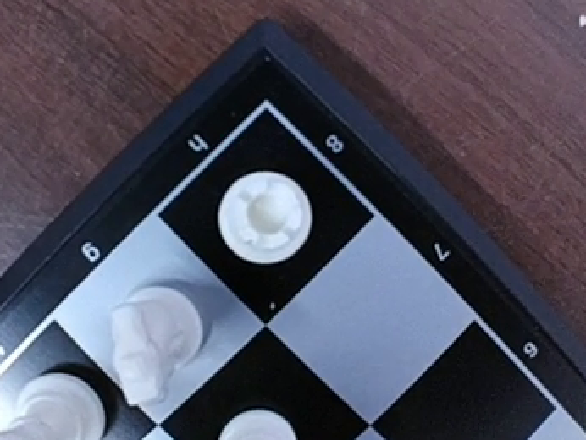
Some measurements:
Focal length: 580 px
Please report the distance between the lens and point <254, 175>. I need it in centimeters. ~11.2 cm
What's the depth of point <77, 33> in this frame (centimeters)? ~13.1 cm
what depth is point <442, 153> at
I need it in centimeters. ~13.6 cm
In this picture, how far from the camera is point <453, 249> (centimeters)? ~11.9 cm
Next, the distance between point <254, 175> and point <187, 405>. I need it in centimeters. ~5.0 cm
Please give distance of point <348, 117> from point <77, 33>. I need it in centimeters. ~7.1 cm
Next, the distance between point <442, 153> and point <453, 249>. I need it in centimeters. ~2.8 cm
